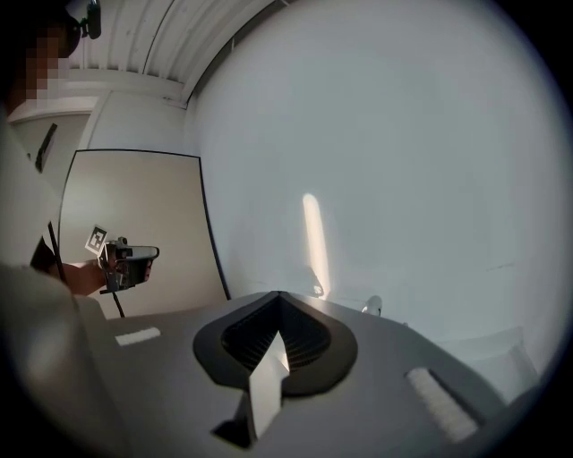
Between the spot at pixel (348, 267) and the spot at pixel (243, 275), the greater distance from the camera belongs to the spot at pixel (243, 275).
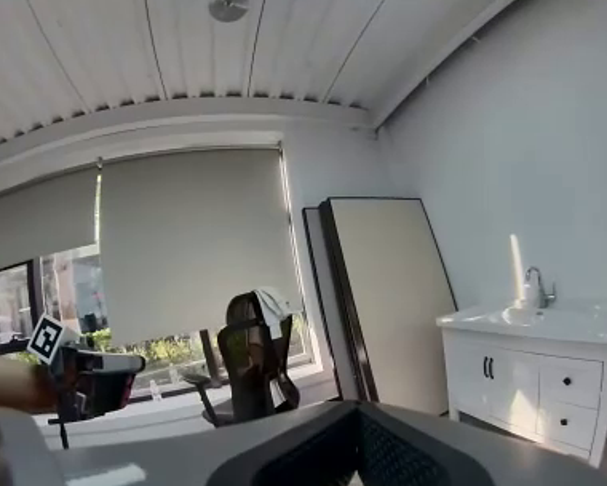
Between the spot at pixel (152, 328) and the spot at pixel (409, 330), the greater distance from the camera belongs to the spot at pixel (152, 328).
